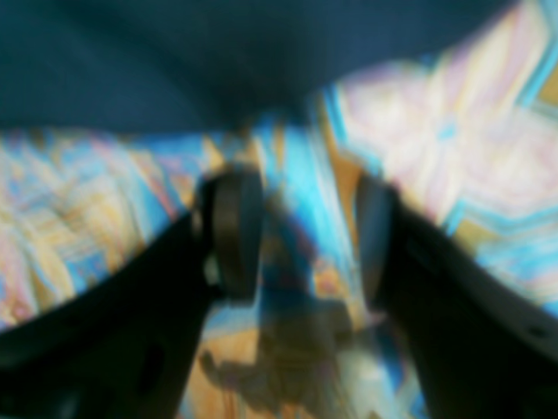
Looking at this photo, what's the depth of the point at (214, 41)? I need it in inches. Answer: 5
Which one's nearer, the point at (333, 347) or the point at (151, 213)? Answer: point at (333, 347)
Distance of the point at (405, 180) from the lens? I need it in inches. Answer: 4
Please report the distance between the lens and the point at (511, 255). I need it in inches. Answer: 4
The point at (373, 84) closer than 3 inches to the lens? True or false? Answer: False.
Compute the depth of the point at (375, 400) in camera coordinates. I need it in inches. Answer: 5
